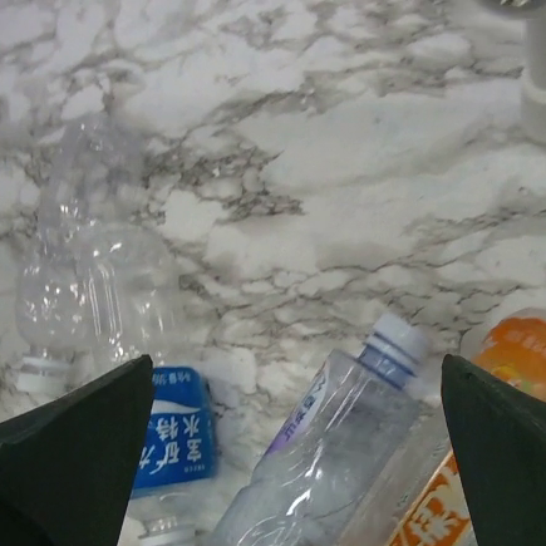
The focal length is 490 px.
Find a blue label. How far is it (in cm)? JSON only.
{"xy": [177, 455], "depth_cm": 28.1}
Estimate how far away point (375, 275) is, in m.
0.309
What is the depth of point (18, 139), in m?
0.508
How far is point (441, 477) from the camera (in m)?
0.206
